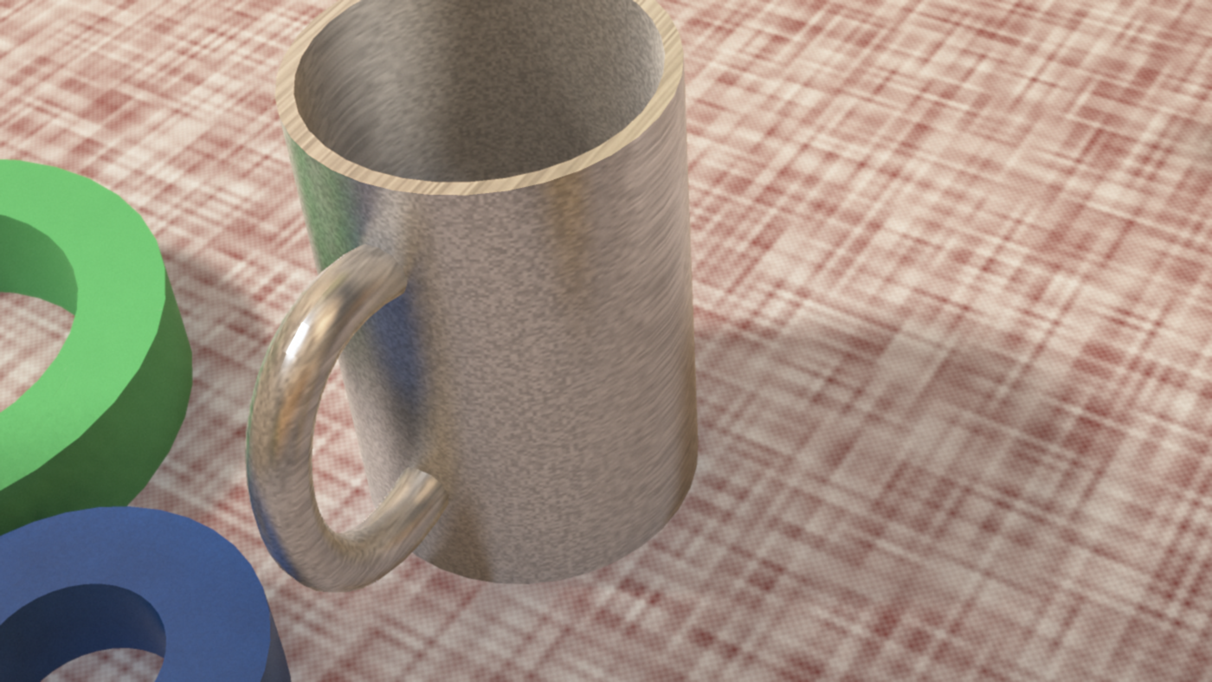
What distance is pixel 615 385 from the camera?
11.34 inches

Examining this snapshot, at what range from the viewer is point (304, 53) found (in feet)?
0.921

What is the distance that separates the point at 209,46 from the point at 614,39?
188 millimetres

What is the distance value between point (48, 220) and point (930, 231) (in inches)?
7.50

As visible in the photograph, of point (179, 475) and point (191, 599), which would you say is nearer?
point (191, 599)

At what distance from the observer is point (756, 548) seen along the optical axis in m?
0.318

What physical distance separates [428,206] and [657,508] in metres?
0.090

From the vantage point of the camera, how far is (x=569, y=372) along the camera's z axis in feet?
0.920

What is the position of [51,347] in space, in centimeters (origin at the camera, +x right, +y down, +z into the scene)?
(-12.0, 0.1, 37.0)

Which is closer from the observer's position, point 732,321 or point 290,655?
point 290,655

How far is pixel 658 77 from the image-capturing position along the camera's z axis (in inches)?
11.29

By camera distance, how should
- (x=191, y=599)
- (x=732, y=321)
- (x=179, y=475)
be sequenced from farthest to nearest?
(x=732, y=321), (x=179, y=475), (x=191, y=599)

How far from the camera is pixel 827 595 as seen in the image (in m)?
0.310

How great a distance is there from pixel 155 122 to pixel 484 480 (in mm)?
178

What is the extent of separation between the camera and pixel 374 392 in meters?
0.293

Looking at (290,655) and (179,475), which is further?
(179,475)

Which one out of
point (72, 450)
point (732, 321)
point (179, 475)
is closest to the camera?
point (72, 450)

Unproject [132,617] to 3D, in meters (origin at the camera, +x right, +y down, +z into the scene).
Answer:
(-0.084, 0.049, 0.303)

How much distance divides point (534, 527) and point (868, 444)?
7.2 cm

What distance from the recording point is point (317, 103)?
28.8 centimetres

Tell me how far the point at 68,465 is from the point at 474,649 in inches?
3.28

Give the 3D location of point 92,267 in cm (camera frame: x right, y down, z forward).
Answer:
(-10.5, -1.5, 35.1)

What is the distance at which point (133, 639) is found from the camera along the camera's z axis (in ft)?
1.012
